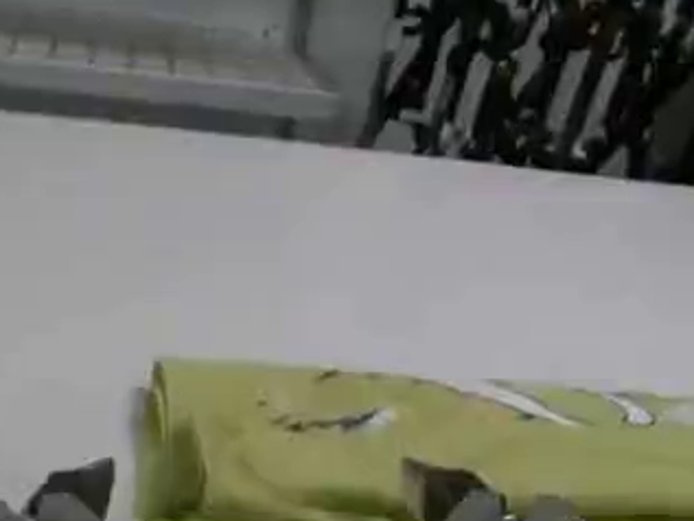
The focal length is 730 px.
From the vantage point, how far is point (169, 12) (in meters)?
1.312

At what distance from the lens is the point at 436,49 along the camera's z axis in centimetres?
128.5

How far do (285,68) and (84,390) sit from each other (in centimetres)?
99.0

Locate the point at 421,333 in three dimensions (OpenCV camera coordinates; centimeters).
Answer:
(3.6, 3.8, 38.3)

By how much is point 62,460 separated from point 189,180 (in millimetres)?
295

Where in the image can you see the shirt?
(390, 465)

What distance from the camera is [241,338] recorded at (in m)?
0.339

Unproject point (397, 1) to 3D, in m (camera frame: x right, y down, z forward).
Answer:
(0.057, -0.323, 0.945)

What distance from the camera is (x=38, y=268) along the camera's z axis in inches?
13.78

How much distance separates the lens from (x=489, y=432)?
293mm

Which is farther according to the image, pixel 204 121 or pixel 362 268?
pixel 204 121

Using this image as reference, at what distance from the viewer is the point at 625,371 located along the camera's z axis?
398 millimetres

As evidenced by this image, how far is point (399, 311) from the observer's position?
40.0 centimetres

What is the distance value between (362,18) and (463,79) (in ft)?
0.831

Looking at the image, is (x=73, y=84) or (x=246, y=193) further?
(x=73, y=84)

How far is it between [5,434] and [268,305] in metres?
0.160

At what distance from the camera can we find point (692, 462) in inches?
12.17
